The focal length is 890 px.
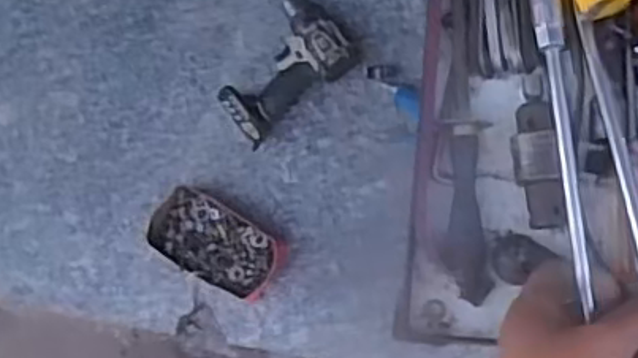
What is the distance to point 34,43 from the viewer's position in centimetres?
136.2

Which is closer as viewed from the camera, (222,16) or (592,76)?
(592,76)

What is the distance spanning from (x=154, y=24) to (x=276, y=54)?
20.0 cm

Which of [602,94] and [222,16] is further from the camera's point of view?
[222,16]

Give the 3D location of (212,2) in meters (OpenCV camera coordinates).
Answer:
(-0.154, -0.258, 1.311)

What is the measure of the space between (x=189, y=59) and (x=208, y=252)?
0.29 m

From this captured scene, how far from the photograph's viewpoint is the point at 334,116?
1249 millimetres

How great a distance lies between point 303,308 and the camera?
1.24 metres

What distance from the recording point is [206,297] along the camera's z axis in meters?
1.27

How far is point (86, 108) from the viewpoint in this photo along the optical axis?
1339 mm

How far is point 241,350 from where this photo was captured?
4.252 feet

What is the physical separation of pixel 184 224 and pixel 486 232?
2.616 ft

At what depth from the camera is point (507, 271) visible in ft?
1.58

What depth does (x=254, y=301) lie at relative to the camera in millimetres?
1238

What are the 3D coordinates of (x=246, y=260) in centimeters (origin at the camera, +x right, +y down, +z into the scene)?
(-9.9, 11.2, 123.0)

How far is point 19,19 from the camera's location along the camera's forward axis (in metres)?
1.37

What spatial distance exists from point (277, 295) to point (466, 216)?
2.516ft

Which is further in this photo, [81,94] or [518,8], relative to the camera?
[81,94]

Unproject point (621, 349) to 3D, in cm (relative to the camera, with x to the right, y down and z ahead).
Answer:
(13.6, 7.7, 39.0)

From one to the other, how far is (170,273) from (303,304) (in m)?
0.19

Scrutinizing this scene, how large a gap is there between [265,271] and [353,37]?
35.2 cm
